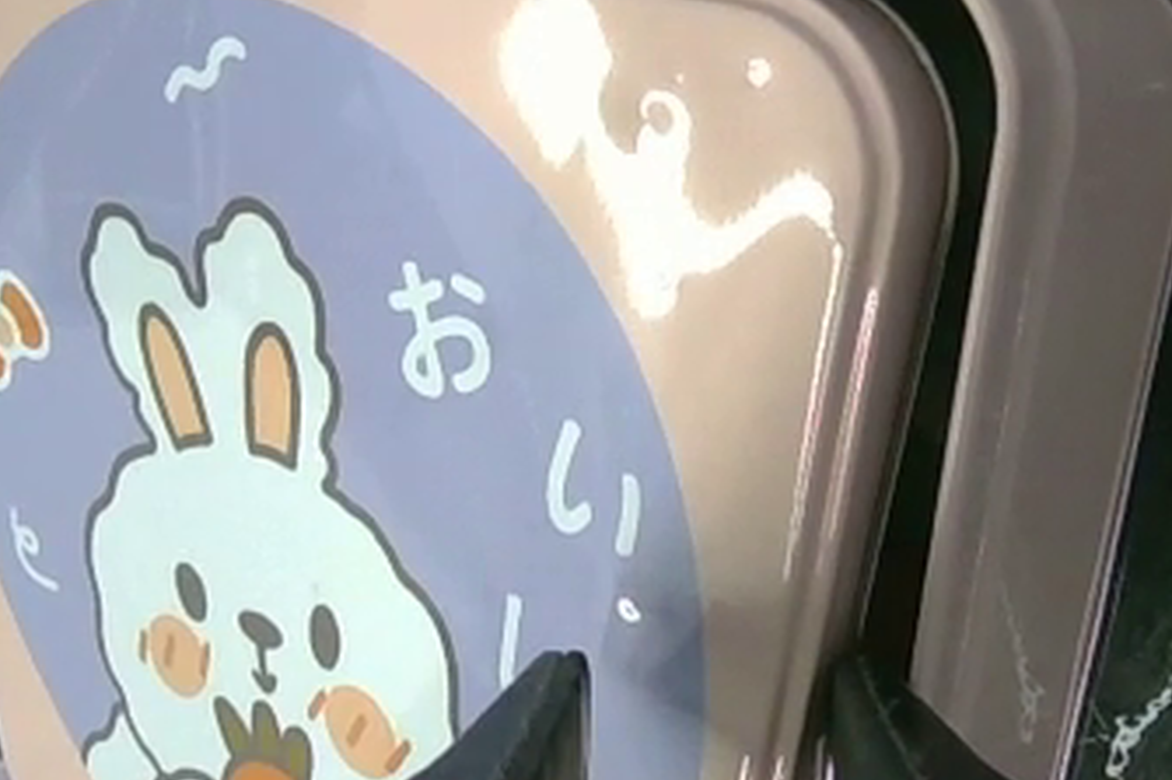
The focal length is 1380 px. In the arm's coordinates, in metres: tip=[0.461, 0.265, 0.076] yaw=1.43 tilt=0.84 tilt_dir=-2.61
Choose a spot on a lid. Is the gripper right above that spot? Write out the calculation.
Lid: pixel (442, 288)
Where the gripper would land: (708, 683)
Error right in the picture ≈ -0.034 m
Error up in the picture ≈ 0.042 m
Picture right, in the arm's axes = (cos(yaw), sin(yaw)) = (cos(1.43), sin(1.43)) = (0.140, 0.990)
Picture up, in the arm's axes = (-sin(yaw), cos(yaw)) = (-0.990, 0.140)
Move = error right × picture right + error up × picture up = -0.034 × (0.140, 0.990) + 0.042 × (-0.990, 0.140) = (-0.046, -0.028) m
Target = tip + move = (0.461, 0.265) + (-0.046, -0.028) = (0.415, 0.237) m
Distance to move = √((-0.046)² + (-0.028)²) = 0.054 m
Lined up (within 0.02 m)? 0.054 ≥ 0.02, so no
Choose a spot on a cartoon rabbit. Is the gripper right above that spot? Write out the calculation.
Cartoon rabbit: pixel (278, 662)
Where the gripper would land: (708, 683)
Error right in the picture ≈ -0.079 m
Error up in the picture ≈ -0.015 m
Picture right, in the arm's axes = (cos(yaw), sin(yaw)) = (cos(1.43), sin(1.43)) = (0.140, 0.990)
Picture up, in the arm's axes = (-sin(yaw), cos(yaw)) = (-0.990, 0.140)
Move = error right × picture right + error up × picture up = -0.079 × (0.140, 0.990) + (-0.015) × (-0.990, 0.140) = (0.004, -0.080) m
Target = tip + move = (0.461, 0.265) + (0.004, -0.080) = (0.465, 0.185) m
Distance to move = √(0.004² + (-0.080)²) = 0.080 m
Lined up (within 0.02 m)? 0.080 ≥ 0.02, so no
